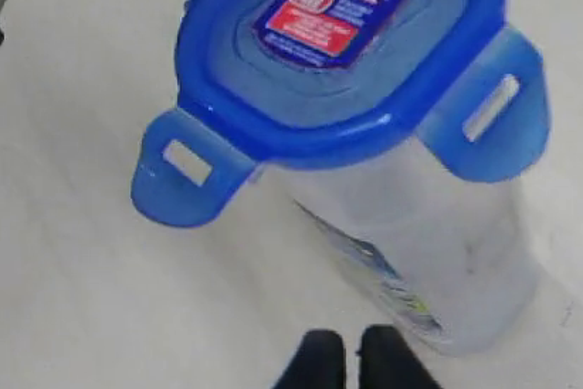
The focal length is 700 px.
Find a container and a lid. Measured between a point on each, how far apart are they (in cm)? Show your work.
Container: at (351, 60), depth ≈ 16.2 cm
Lid: at (325, 39), depth ≈ 16.7 cm
Offset in the image plane ≈ 0.8 cm
Depth offset = 16.7 - 16.2 = 0.5 cm
Total distance = √(offset in the image plane² + depth offset²) = √(0.8² + 0.5²) = 0.9 cm
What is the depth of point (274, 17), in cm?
17.3
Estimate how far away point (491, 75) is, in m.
0.158
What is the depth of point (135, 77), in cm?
47.9
